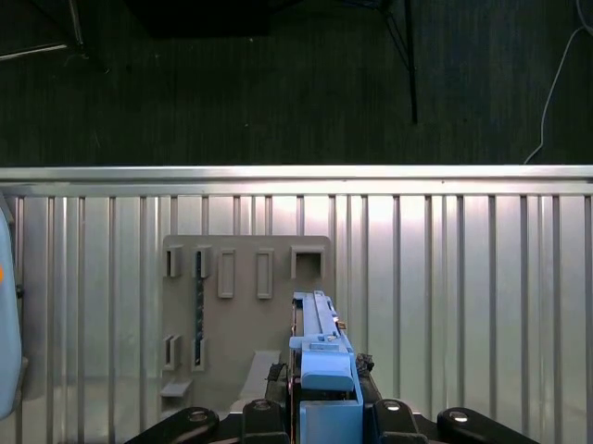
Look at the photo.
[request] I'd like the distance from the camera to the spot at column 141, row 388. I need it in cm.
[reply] 45.7cm, roughly.
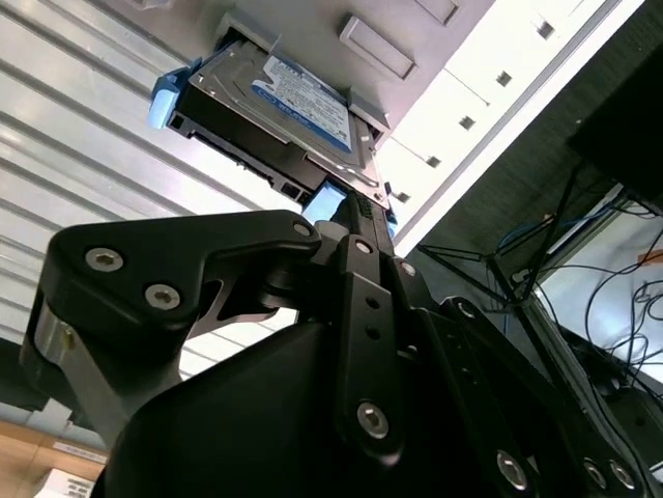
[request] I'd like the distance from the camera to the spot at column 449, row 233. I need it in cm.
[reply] 134.0cm, roughly.
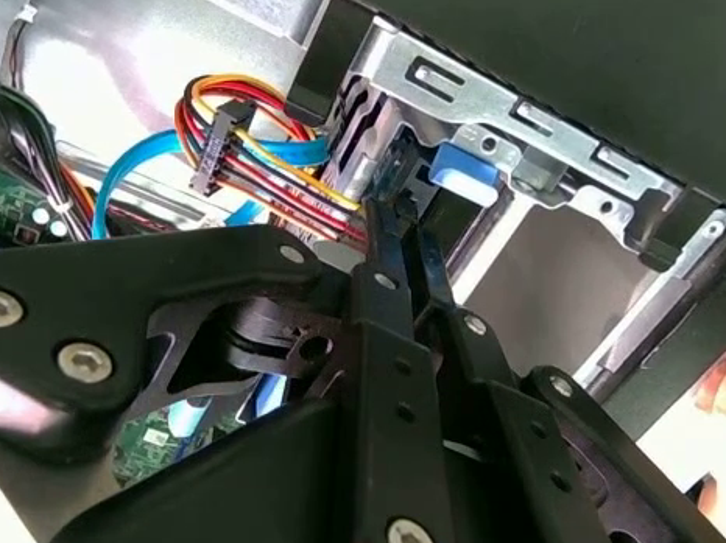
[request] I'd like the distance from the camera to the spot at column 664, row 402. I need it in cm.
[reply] 16.9cm, roughly.
